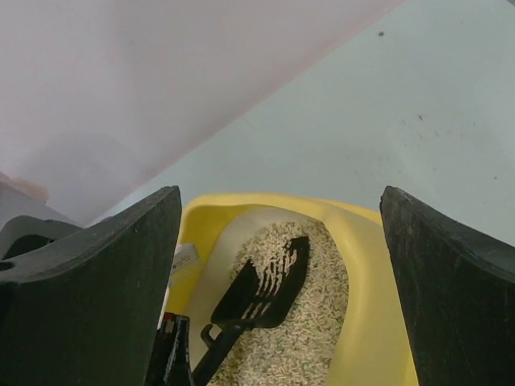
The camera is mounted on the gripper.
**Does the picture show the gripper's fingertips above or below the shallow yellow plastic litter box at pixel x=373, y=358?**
above

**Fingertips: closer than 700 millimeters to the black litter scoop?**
yes

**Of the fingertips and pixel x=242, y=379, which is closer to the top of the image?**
the fingertips

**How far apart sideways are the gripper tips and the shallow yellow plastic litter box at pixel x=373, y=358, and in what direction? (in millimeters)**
right 59 millimeters

